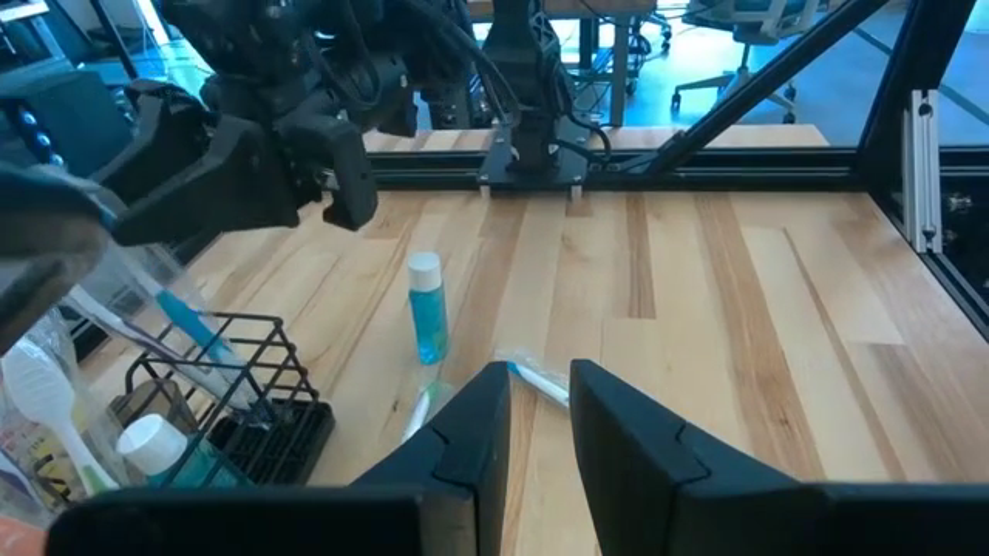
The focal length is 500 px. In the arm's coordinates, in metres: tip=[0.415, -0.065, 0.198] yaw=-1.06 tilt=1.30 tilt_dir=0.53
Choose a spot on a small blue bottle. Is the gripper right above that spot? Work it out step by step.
Small blue bottle: at (427, 295)
Where the gripper would land: below the picture
Gap right in the picture ≈ -0.071 m
Gap up in the picture ≈ 0.205 m
Picture right, in the arm's axes = (cos(yaw), sin(yaw)) = (cos(-1.06), sin(-1.06)) = (0.489, -0.872)
Picture up, in the arm's axes = (-sin(yaw), cos(yaw)) = (0.872, 0.489)
Move = gap right · picture right + gap up · picture up = -0.071 · (0.489, -0.872) + 0.205 · (0.872, 0.489) = (0.144, 0.162) m
Goal = tip + move = (0.415, -0.065) + (0.144, 0.162) = (0.559, 0.097) m
Distance to move = √(0.144² + 0.162²) = 0.217 m
Lined up (within 0.02 m)? 0.217 ≥ 0.02, so no
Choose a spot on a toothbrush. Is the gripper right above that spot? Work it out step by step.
Toothbrush: at (39, 388)
Where the gripper would land: below the picture
Gap right in the picture ≈ -0.163 m
Gap up in the picture ≈ 0.033 m
Picture right, in the arm's axes = (cos(yaw), sin(yaw)) = (cos(-1.06), sin(-1.06)) = (0.489, -0.872)
Picture up, in the arm's axes = (-sin(yaw), cos(yaw)) = (0.872, 0.489)
Move = gap right · picture right + gap up · picture up = -0.163 · (0.489, -0.872) + 0.033 · (0.872, 0.489) = (-0.051, 0.158) m
Goal = tip + move = (0.415, -0.065) + (-0.051, 0.158) = (0.364, 0.093) m
Distance to move = √((-0.051)² + 0.158²) = 0.166 m
Lined up (within 0.02 m)? 0.166 ≥ 0.02, so no
